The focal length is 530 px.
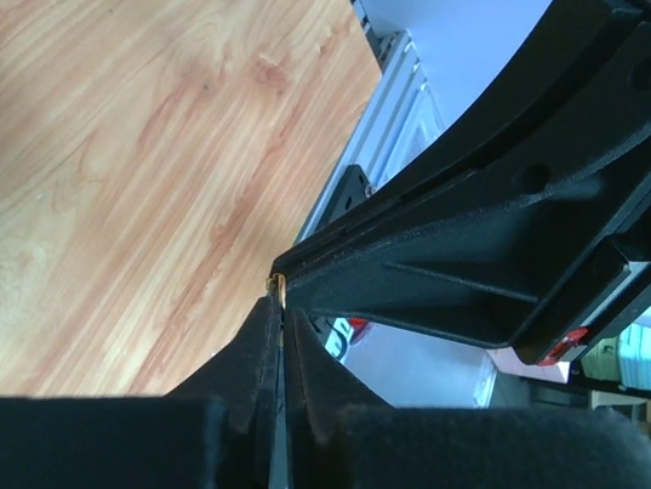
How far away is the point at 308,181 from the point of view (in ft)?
1.550

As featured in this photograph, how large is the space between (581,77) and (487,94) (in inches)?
0.96

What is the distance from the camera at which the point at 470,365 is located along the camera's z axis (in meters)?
0.833

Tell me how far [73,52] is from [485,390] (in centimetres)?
81.1

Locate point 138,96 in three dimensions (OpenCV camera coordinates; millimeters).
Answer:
(-118, -93, 321)

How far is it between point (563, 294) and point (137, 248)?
248 mm

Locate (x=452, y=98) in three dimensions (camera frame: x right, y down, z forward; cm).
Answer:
(16.5, -19.0, 70.0)

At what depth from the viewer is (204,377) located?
86 millimetres

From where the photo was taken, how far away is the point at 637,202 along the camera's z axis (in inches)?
5.51

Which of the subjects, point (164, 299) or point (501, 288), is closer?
point (501, 288)

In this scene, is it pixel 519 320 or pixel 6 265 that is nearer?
pixel 519 320

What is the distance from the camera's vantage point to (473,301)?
0.178 metres

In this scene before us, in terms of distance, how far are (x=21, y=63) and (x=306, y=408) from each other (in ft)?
0.883

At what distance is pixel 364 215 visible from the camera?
0.518ft

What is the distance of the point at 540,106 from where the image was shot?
0.476 feet

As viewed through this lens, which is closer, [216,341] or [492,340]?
[492,340]

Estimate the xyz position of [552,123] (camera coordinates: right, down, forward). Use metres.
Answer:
(0.058, -0.031, 0.139)

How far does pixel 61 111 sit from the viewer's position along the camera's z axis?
27.8 centimetres

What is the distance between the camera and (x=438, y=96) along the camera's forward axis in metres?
0.701

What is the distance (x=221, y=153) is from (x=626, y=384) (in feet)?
13.290

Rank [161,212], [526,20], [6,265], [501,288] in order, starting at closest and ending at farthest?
[501,288], [6,265], [161,212], [526,20]

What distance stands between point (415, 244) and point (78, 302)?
216 millimetres

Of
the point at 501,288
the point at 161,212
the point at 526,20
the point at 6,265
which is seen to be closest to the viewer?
the point at 501,288
